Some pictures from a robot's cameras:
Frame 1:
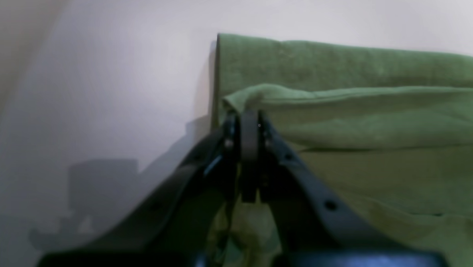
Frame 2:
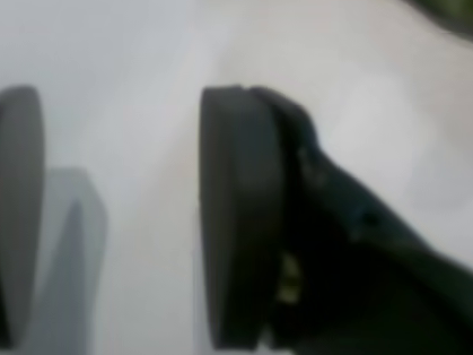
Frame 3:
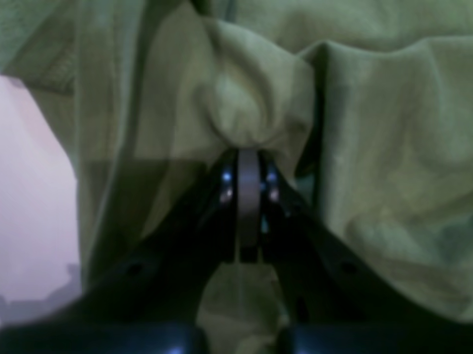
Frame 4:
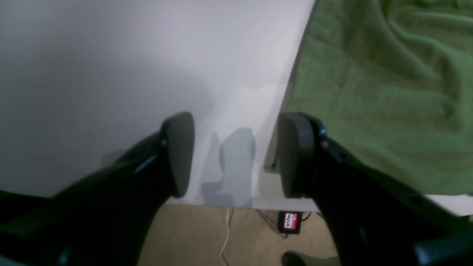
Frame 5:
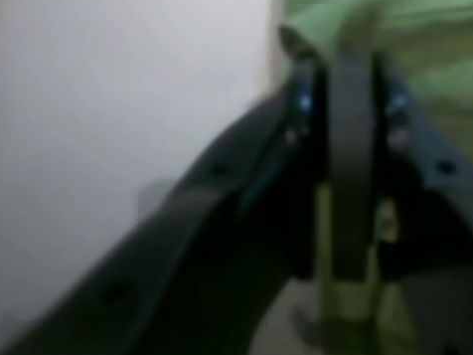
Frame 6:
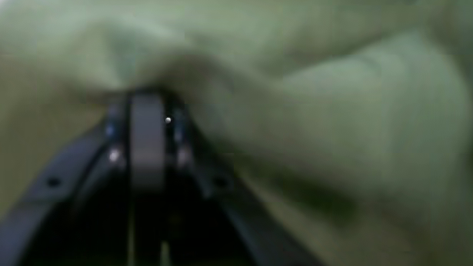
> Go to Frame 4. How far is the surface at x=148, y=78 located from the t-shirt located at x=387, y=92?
About 0.186m.
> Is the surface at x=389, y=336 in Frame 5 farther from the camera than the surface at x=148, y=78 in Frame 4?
Yes.
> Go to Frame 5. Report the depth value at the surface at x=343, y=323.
About 0.190m.
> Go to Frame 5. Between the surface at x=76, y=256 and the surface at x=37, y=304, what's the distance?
About 0.029m.
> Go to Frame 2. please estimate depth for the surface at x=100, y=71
About 0.160m.
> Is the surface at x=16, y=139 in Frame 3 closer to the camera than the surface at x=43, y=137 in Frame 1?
Yes.
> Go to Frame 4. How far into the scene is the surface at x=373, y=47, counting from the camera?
About 0.152m.
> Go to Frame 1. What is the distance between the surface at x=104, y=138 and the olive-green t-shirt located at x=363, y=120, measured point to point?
About 0.199m.
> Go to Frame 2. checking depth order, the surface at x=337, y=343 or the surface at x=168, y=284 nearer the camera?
The surface at x=337, y=343.
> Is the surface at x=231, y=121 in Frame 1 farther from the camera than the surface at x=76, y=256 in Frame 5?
No.
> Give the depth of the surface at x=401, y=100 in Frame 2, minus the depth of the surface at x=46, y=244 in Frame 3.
0.066m.
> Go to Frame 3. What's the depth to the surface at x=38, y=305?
About 0.121m.
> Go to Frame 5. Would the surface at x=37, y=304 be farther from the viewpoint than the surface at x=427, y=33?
Yes.
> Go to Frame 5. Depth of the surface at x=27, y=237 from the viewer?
About 0.247m.
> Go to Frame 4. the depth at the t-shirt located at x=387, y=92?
About 0.158m.
